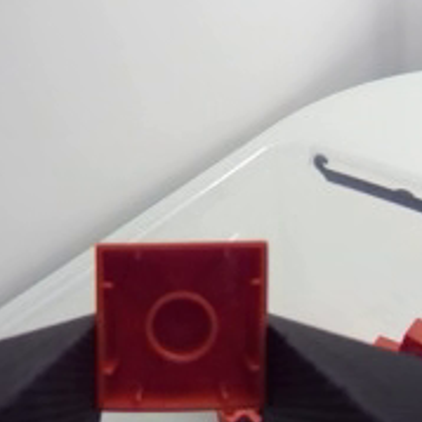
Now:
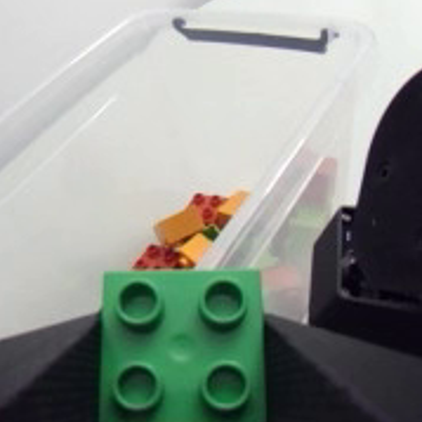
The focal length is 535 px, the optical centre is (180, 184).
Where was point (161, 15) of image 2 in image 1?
[301, 147]
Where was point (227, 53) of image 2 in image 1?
[368, 204]
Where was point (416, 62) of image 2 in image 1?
out of view
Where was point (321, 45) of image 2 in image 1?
out of view
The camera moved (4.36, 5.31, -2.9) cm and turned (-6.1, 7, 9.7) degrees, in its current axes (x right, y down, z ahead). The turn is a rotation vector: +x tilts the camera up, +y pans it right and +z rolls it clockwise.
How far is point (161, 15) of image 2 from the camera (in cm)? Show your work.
In image 1: (301, 147)
Lens distortion: too large to triangulate
Estimated depth ≈ 37.8 cm
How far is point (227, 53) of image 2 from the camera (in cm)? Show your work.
In image 1: (368, 204)
Lens distortion: too large to triangulate
Estimated depth ≈ 36.7 cm
